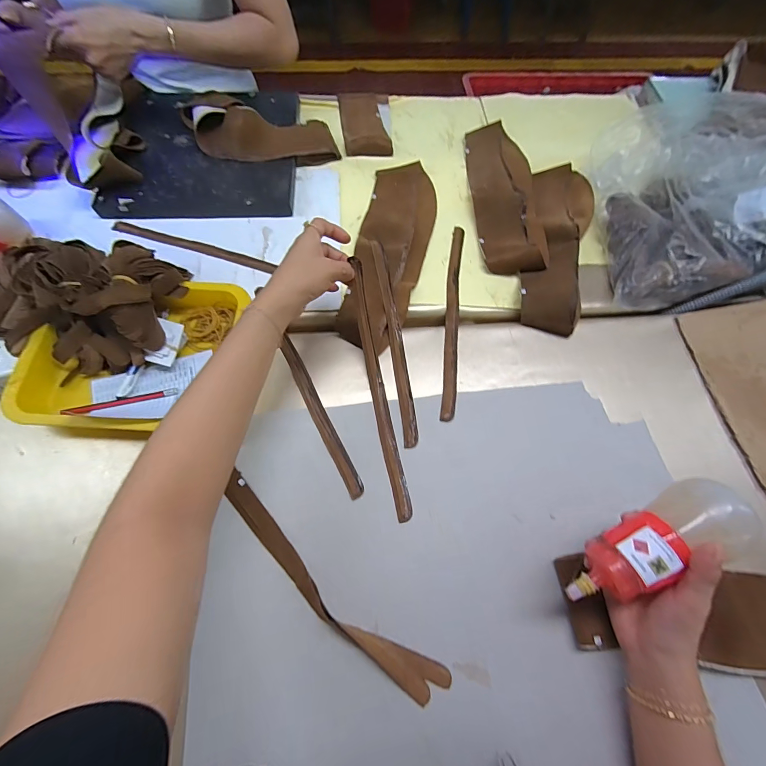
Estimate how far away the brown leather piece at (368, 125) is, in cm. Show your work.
Endpoints: (365, 93), (365, 156)
Actual size ≈ 11.7 cm
Size in the image = 156 - 93 = 63 px
Focal length ≈ 360 px
Distance from the camera = focal length × actual size / size in the image = 360 × 11.7 / 63 = 66.9 cm
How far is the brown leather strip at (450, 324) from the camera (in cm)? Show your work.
Endpoints: (458, 226), (447, 423)
Actual size ≈ 27.9 cm
Size in the image = √((458 - 447)² + (423 - 226)²) = 197 px
Distance from the camera = focal length × actual size / size in the image = 360 × 27.9 / 197 = 51.0 cm
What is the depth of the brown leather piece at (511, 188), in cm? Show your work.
Endpoints: (487, 125), (519, 273)
Actual size ≈ 25.0 cm
Size in the image = √((519 - 487)² + (273 - 125)²) = 151 px
Distance from the camera = focal length × actual size / size in the image = 360 × 25.0 / 151 = 59.6 cm
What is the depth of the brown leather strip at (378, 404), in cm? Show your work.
Endpoints: (350, 258), (407, 522)
Actual size ≈ 32.6 cm
Size in the image = √((407 - 350)² + (522 - 258)²) = 270 px
Distance from the camera = focal length × actual size / size in the image = 360 × 32.6 / 270 = 43.5 cm
